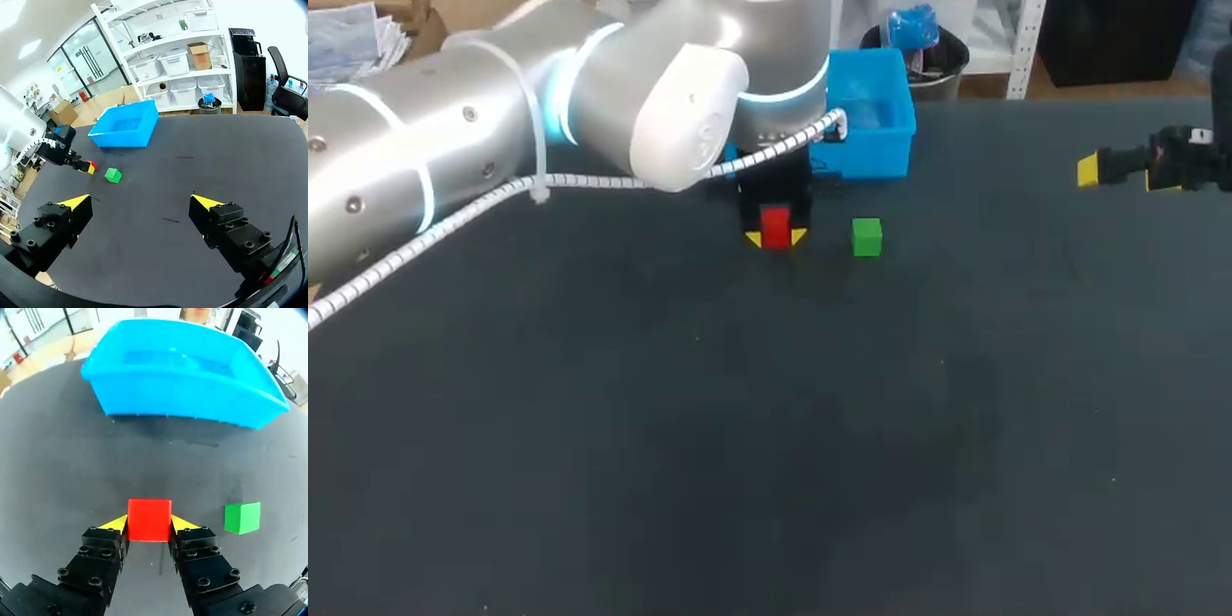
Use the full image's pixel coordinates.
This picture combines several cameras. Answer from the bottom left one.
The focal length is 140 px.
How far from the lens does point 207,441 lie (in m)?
0.15

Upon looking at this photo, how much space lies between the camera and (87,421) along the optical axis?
0.472 feet

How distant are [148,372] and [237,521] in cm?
15.3

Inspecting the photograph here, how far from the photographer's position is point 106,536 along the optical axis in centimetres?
7.1

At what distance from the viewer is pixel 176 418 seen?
152 millimetres

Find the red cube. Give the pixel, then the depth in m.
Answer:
(148,514), 0.094 m

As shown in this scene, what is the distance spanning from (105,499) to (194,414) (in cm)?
13.5

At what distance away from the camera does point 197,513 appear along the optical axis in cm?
12.7

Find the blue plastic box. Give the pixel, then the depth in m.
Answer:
(181, 392), 0.111 m

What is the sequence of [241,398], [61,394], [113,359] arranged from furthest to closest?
[61,394] > [113,359] > [241,398]

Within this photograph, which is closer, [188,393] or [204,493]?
[188,393]

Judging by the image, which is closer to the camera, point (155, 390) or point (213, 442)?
point (155, 390)

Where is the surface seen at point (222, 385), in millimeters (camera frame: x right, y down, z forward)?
(61, -67, 95)

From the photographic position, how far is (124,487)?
0.13m

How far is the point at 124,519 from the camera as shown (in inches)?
4.01

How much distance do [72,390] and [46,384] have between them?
8.7cm

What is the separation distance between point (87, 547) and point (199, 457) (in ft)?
0.43

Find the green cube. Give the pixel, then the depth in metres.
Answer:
(242, 517), 0.101 metres

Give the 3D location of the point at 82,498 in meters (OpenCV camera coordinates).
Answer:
(-0.073, 0.037, 0.122)

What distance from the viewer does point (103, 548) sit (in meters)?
0.06
